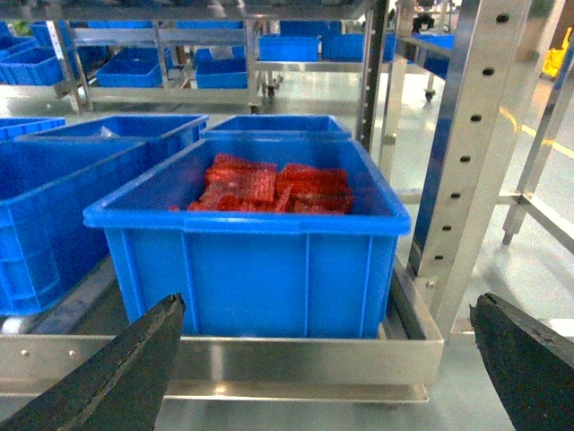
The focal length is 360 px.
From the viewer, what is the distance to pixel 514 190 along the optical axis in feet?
3.875

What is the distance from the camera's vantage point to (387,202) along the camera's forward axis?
42.2 centimetres

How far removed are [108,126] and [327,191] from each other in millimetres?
899

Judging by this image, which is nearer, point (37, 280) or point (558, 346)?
point (558, 346)

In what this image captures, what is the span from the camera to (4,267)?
1.468 ft

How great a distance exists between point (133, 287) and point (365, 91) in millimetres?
839

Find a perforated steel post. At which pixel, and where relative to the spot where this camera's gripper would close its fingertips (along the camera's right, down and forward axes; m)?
[466,145], offset (0.196, -0.114, 0.322)

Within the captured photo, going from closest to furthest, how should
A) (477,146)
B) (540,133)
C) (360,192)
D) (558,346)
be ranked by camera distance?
(558,346), (477,146), (360,192), (540,133)

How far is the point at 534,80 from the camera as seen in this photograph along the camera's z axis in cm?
39.3

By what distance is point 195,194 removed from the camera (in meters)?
0.701

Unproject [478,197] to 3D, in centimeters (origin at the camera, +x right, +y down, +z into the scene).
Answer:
(23.8, -3.2, 46.1)

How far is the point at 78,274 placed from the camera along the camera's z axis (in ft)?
1.795

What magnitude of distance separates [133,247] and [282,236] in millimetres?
166

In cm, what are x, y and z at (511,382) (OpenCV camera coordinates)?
(5.2, 3.8, 8.5)

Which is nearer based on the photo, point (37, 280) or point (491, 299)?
point (491, 299)

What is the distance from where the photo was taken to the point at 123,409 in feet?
0.228

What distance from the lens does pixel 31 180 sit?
0.844 m

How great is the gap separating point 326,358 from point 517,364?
36.2 cm
